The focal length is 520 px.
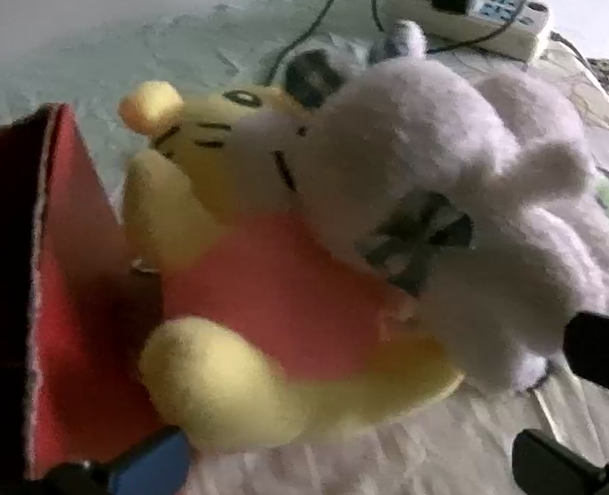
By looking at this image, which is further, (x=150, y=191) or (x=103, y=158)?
(x=103, y=158)

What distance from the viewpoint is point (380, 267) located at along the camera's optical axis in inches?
6.85

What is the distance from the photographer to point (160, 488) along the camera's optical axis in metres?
0.117

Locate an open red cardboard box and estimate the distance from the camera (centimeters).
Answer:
[65, 276], 19.0 centimeters

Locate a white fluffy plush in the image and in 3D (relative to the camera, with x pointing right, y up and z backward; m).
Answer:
(452, 193), at (0.045, 0.017, -0.153)

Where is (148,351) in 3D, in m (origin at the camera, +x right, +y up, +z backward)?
(-0.045, -0.029, -0.142)

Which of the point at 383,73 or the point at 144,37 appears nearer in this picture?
the point at 383,73

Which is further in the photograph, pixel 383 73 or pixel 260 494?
pixel 260 494

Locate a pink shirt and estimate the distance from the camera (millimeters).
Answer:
(265, 290), 177 millimeters

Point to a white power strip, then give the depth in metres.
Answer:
[480, 13], 0.440 metres

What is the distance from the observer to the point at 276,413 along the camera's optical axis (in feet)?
0.530

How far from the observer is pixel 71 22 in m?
0.521

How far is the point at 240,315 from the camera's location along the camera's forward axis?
0.566 feet

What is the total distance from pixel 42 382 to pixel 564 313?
164mm

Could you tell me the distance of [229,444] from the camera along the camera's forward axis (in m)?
0.154

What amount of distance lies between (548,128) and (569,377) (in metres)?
0.147

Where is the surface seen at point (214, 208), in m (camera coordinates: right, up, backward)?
(-0.034, 0.015, -0.192)

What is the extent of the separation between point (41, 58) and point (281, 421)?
54.6cm

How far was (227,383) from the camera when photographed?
14.2 centimetres

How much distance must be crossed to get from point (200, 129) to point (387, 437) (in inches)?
6.74

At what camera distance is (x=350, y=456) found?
9.40 inches
